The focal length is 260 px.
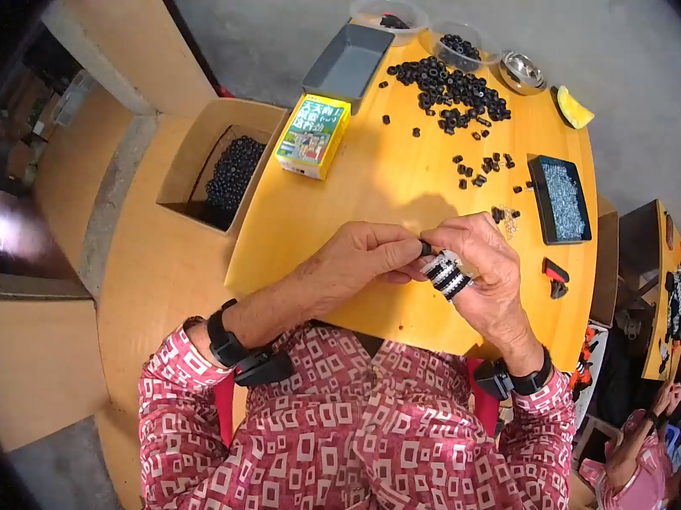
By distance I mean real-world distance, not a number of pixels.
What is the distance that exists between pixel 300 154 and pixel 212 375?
0.27m

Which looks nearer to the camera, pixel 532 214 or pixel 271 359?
pixel 271 359

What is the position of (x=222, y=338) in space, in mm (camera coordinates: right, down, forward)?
(-115, 79, 225)

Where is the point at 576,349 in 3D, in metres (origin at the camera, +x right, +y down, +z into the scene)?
(0.404, 0.164, 0.291)

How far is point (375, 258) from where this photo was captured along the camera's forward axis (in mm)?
217

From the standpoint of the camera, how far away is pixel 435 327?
0.31 metres

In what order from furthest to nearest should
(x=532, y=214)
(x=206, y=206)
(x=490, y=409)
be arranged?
(x=206, y=206) → (x=532, y=214) → (x=490, y=409)

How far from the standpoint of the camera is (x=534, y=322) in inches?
12.03

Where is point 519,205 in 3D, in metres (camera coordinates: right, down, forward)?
(0.272, -0.077, 0.328)

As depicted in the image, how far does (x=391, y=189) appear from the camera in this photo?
0.33 metres

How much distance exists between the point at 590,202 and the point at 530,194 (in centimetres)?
18.3

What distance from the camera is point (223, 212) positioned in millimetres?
821

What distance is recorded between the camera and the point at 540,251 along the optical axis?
318 millimetres

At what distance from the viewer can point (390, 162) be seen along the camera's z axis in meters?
0.34

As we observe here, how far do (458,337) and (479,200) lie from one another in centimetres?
19.5

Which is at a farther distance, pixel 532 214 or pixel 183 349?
pixel 532 214

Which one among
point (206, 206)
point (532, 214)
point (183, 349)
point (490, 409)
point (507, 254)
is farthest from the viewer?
point (206, 206)

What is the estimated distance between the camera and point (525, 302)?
30.9cm

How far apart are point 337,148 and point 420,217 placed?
0.14 metres

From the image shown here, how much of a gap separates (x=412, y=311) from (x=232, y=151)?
808 mm

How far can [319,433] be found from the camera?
0.669 feet

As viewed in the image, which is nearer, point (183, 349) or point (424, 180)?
point (183, 349)

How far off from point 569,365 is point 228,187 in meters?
1.01
